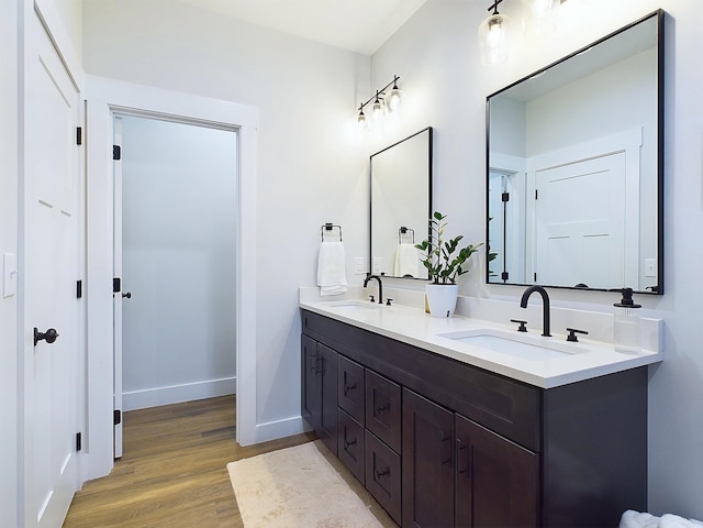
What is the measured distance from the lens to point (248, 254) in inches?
95.8

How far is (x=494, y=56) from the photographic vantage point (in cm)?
166

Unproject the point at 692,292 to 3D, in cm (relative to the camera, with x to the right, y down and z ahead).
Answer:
(106, 9, 115)

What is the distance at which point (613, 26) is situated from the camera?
4.43 ft

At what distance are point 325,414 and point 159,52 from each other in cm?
238

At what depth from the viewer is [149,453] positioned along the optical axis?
232cm

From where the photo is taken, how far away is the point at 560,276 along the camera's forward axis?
1517mm

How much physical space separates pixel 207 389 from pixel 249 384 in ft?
3.35

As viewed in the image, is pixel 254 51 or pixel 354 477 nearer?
pixel 354 477

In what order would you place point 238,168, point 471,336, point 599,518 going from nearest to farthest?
point 599,518
point 471,336
point 238,168

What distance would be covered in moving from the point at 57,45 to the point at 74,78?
0.34 m

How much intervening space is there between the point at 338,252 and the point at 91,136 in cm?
159

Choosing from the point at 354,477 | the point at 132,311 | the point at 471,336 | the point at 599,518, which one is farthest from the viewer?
the point at 132,311

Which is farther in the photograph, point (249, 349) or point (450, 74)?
point (249, 349)

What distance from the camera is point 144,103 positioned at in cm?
216

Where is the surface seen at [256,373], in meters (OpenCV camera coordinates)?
(-0.63, 0.73, 2.48)

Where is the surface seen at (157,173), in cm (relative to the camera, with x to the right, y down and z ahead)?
(-159, -74, 305)

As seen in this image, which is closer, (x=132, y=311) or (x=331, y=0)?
(x=331, y=0)

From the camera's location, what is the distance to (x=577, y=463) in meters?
1.04

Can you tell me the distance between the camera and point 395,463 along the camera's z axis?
1572 millimetres

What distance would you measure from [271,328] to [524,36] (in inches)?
84.2

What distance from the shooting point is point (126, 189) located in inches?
116

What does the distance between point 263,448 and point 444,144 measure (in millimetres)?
2185
